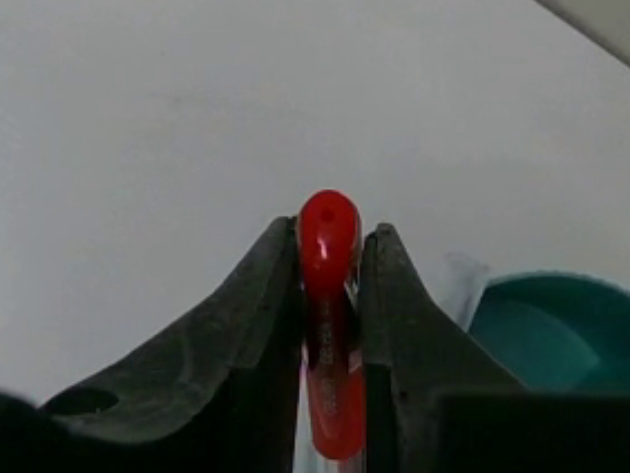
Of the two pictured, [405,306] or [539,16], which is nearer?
[405,306]

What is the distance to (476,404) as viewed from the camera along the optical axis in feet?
0.115

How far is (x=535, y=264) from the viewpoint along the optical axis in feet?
1.339

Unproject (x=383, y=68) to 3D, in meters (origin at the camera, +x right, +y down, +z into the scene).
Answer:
(0.032, -0.079, 0.405)

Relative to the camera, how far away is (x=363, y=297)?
109 millimetres

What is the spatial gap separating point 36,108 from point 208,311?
291mm

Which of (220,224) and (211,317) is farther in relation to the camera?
(220,224)

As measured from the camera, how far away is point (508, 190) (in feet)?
1.347

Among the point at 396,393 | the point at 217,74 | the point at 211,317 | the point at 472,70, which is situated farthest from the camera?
the point at 472,70

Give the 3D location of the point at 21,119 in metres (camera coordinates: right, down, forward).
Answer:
(-0.122, -0.049, 0.368)

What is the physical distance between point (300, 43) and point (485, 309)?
145 mm

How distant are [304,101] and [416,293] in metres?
0.293

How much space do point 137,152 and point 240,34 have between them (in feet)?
0.233

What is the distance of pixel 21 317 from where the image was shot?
14.13 inches

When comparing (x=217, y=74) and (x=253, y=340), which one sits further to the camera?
(x=217, y=74)

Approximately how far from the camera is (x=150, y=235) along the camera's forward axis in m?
0.374

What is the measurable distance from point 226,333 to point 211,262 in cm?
28.1

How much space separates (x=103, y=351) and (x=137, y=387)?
0.291 metres

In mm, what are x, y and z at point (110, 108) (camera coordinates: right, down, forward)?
(-87, -55, 377)

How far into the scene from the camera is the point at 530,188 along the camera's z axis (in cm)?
41.3

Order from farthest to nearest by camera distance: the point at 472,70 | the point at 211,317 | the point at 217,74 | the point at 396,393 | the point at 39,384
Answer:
the point at 472,70
the point at 217,74
the point at 39,384
the point at 211,317
the point at 396,393

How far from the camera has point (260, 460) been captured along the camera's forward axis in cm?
9.6

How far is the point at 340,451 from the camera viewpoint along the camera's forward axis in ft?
0.530
